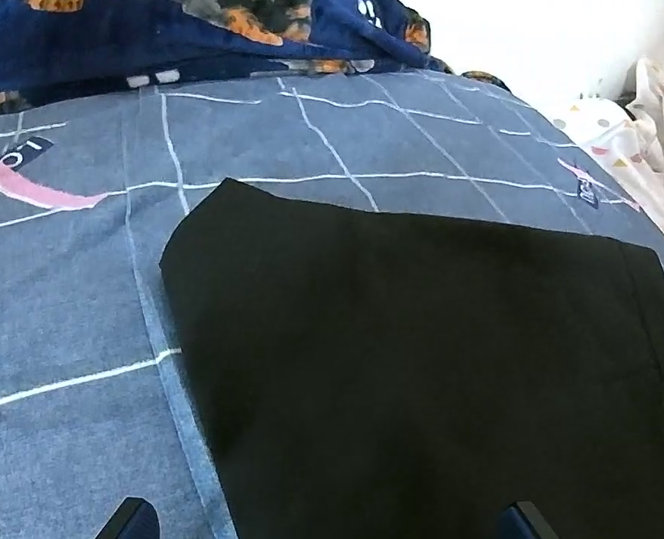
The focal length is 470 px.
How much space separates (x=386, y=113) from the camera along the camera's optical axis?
1.487ft

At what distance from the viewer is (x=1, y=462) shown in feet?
0.452

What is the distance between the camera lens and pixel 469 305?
252 mm

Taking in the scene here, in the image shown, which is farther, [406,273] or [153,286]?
[406,273]

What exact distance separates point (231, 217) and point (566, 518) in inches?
9.20

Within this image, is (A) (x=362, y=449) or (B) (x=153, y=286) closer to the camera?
(A) (x=362, y=449)

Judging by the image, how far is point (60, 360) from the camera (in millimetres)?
178

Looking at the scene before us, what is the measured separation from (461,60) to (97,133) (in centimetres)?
68.2

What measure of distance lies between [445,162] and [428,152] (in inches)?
0.74

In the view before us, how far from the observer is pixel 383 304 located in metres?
0.236

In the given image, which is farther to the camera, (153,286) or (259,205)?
(259,205)

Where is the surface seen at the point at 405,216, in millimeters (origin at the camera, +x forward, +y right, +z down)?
(297, 47, -35)

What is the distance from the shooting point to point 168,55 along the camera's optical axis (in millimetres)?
369

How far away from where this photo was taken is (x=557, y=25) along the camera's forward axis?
778 mm

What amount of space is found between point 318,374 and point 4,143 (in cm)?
28.5

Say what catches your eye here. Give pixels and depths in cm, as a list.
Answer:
- black pants (423,406): 19.8 cm
- dark blue dog-print blanket (60,28): 30.2 cm

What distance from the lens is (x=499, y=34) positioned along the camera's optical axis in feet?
2.475

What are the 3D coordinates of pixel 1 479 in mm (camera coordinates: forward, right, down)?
(133, -130, 73)
